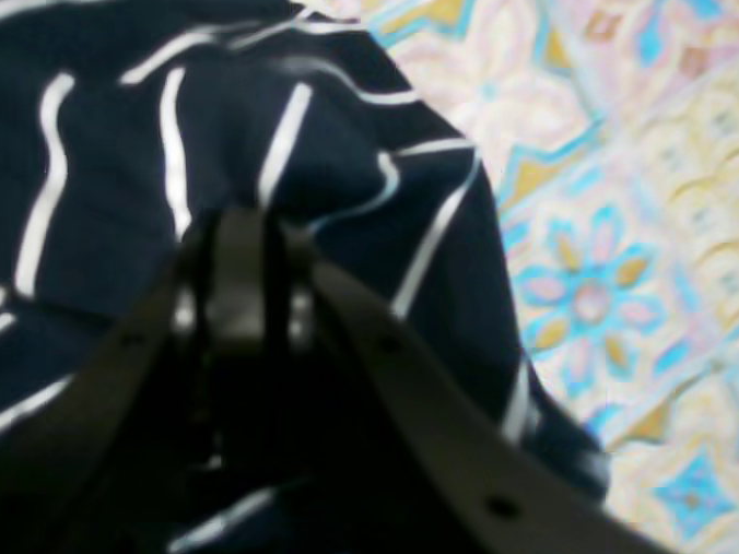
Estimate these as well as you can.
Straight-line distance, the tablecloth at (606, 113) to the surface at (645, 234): 2.0 in.
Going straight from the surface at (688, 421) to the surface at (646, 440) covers 0.9 in.
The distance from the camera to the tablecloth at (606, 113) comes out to 10.2 in.
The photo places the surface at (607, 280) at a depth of 10.1 in.
